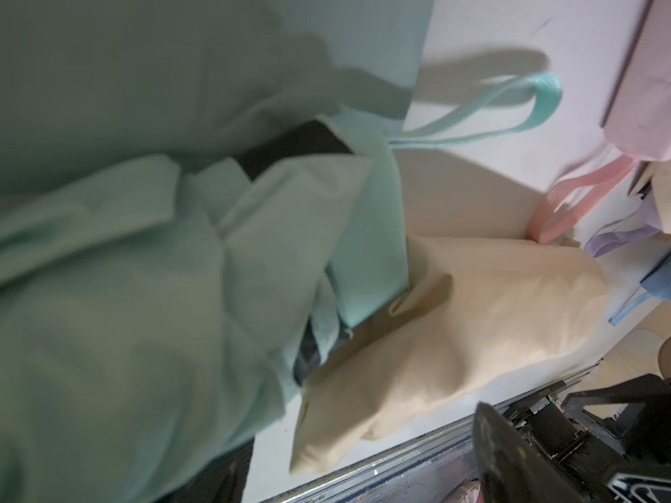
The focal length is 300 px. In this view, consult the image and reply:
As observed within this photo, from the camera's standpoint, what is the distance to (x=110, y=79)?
0.058m

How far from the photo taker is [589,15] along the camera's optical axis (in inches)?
3.52

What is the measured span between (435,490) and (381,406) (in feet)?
2.245

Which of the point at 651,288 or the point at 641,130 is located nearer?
the point at 641,130

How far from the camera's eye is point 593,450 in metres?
0.411

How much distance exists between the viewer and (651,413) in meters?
0.211

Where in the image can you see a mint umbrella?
(98, 286)

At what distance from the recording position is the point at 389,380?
79 mm

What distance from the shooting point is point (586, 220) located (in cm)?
17.6

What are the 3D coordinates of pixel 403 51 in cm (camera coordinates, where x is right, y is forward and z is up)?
(1.8, 7.5, 4.8)

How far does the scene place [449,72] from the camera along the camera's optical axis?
82mm

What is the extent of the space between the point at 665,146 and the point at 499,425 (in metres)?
0.124

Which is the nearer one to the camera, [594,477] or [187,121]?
[187,121]

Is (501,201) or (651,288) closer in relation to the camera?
(501,201)

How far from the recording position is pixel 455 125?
0.095 meters

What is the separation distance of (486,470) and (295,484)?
0.656ft

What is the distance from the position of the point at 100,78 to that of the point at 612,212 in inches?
10.47

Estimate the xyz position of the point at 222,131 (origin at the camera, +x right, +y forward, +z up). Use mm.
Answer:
(-25, 69, 25)
